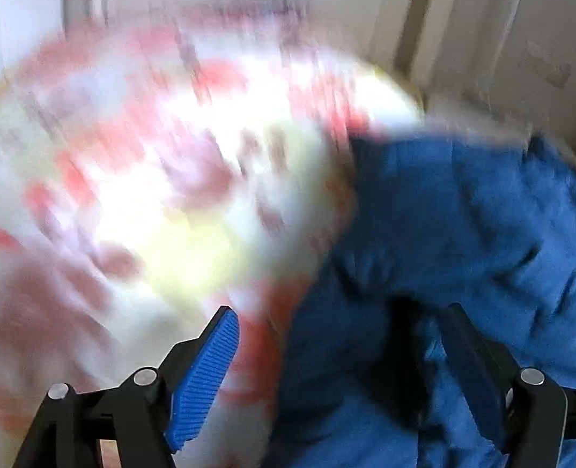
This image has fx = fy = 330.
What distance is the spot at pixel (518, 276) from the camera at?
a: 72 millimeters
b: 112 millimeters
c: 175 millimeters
b
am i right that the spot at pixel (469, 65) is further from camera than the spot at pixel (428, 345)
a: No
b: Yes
b
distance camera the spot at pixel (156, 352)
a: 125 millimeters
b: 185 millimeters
a
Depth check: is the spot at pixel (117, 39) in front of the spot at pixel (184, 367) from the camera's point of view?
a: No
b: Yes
a
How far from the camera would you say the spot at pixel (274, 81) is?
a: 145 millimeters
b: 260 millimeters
b
